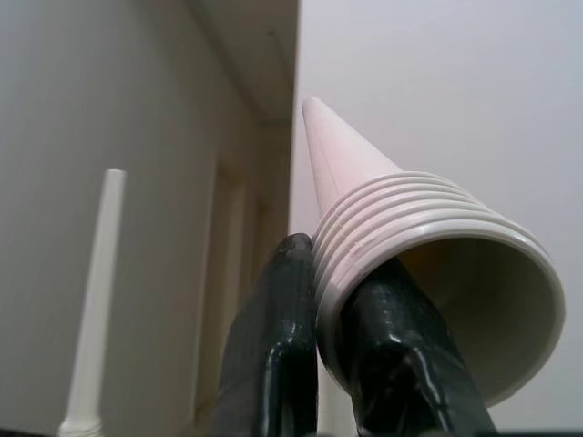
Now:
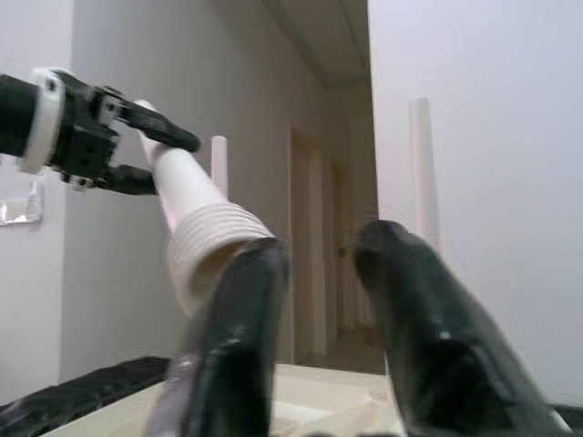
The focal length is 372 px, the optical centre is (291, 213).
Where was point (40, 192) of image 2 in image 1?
out of view
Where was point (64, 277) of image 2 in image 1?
out of view
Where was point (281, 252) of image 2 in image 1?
on the gripper
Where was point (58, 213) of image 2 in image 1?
out of view
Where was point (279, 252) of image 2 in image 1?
on the gripper
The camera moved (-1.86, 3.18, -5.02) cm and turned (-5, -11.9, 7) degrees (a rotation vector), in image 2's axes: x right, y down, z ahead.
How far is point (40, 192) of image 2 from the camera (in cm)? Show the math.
Same point in image 1: out of view, so can't triangulate
Estimated depth ≈ 96.4 cm
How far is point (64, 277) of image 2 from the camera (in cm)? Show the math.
Same point in image 1: out of view, so can't triangulate
Estimated depth ≈ 92.8 cm
